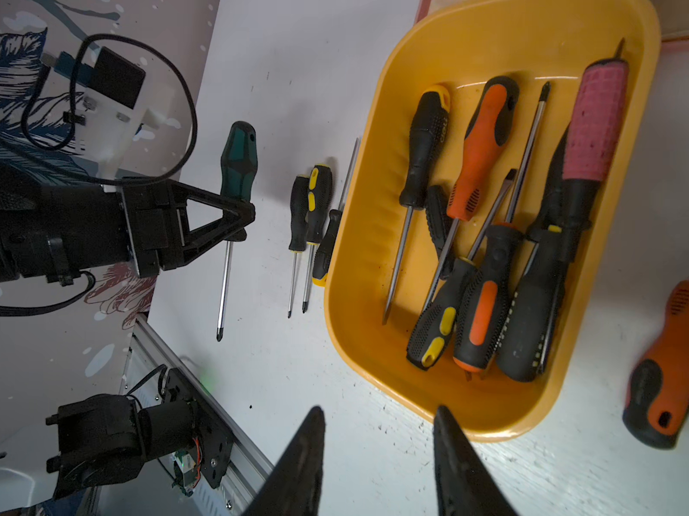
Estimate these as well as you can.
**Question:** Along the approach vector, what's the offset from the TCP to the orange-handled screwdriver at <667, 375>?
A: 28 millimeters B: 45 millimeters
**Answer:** B

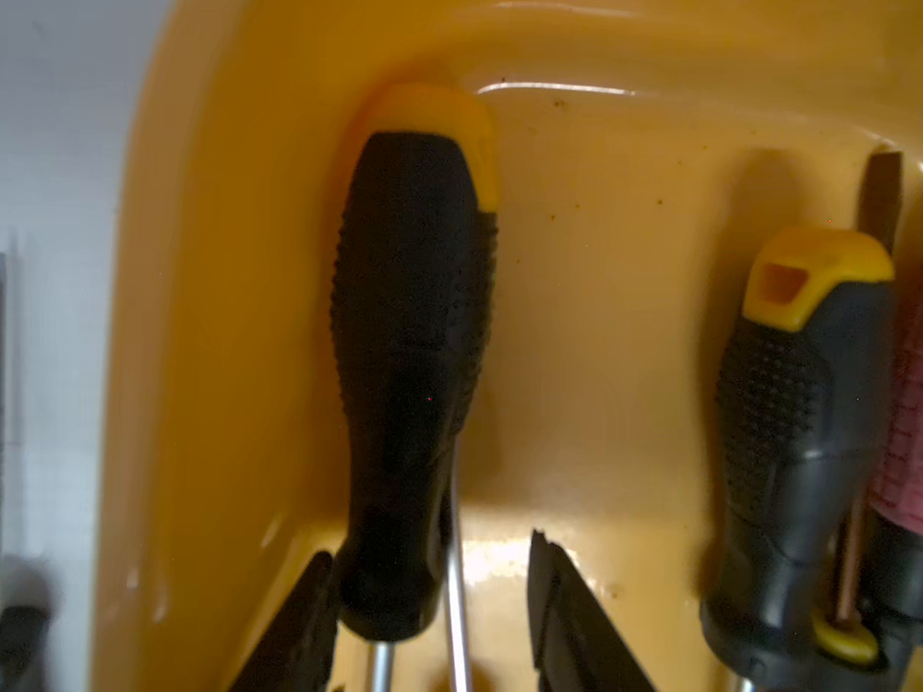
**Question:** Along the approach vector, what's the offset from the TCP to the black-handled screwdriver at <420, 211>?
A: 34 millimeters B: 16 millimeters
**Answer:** B

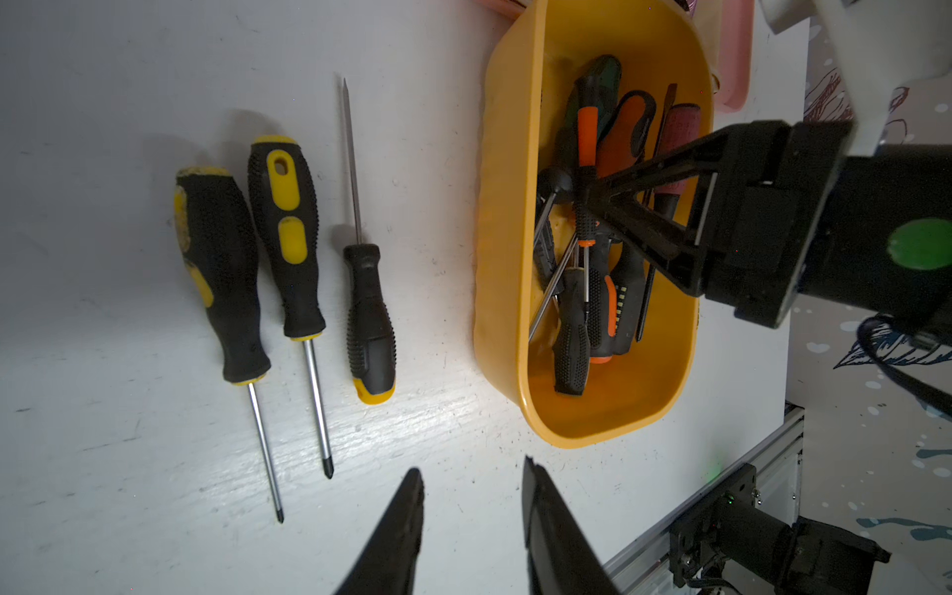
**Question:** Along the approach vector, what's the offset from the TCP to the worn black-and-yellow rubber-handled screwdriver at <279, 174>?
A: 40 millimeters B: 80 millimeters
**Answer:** B

